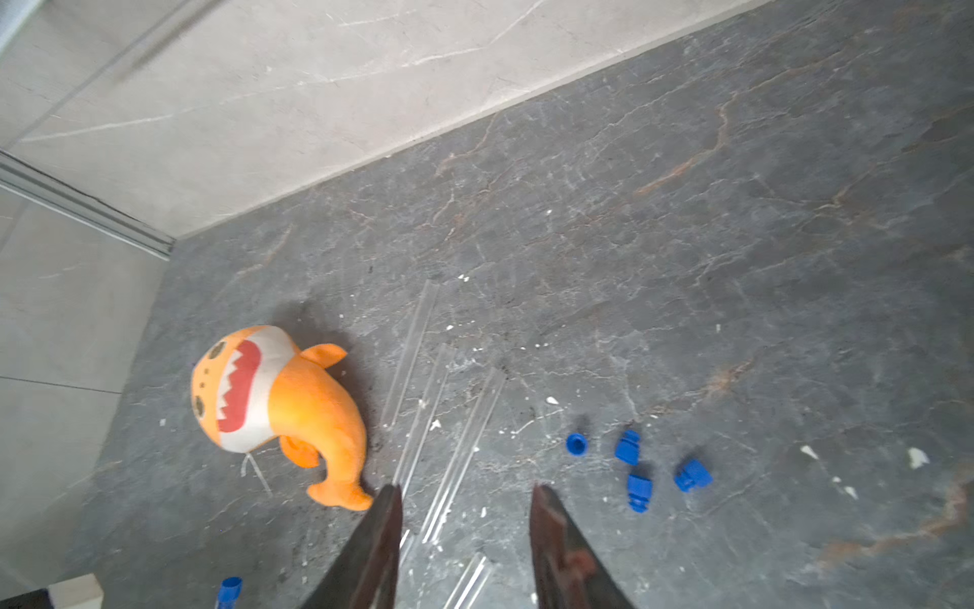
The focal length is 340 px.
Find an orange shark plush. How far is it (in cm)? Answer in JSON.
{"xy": [265, 392], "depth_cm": 31.9}
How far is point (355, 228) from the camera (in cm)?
46.2
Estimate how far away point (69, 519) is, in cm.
52.2
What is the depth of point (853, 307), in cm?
22.7
